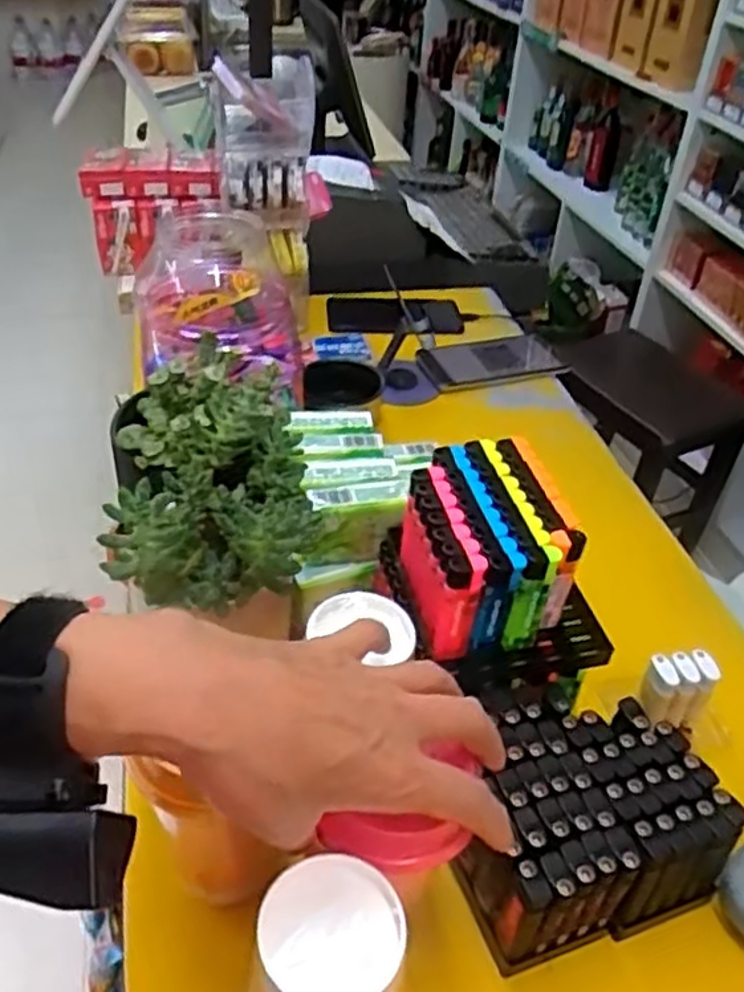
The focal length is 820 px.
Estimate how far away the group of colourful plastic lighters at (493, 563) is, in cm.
49.0
